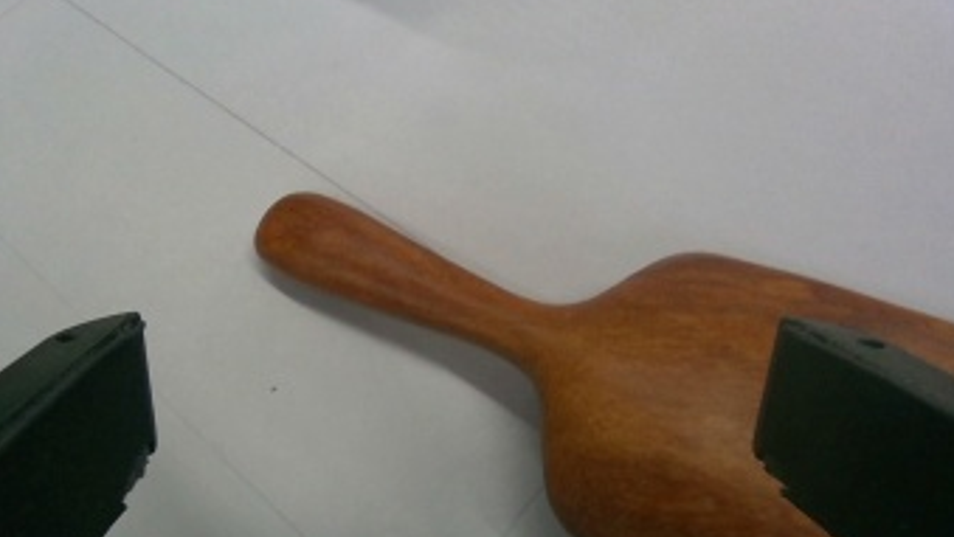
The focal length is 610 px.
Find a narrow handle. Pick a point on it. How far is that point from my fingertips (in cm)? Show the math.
Where the fingertips would meet: pixel (444, 338), depth ~ 11.2 cm
Narrow handle: pixel (319, 240), depth ~ 18.5 cm
Ahead = object depth - fingertip depth = 18.5 - 11.2 = 7.3 cm
Right of the fingertips ~ -3.2 cm
Down from the fingertips ~ -2.5 cm
Straight-line distance = sqrt(ahead**2 + right**2 + down**2) = sqrt(7.3**2 + (-3.2)**2 + (-2.5)**2) = 8.4 cm
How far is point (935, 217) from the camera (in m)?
0.18
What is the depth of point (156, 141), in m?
0.24
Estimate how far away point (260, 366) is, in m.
0.20
